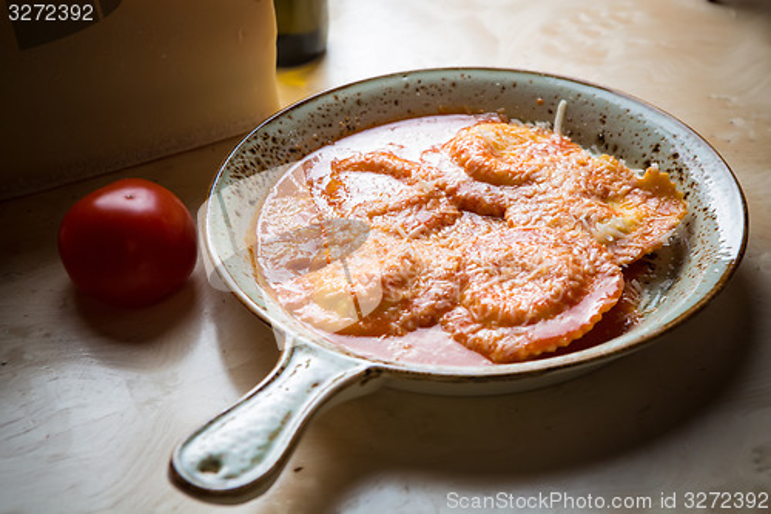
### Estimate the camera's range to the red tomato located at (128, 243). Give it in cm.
49.0

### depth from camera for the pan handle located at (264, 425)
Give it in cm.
38.9

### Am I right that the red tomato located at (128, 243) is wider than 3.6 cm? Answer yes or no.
Yes.

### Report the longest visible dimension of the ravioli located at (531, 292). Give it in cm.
7.8

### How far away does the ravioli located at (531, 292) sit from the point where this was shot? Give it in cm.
46.2

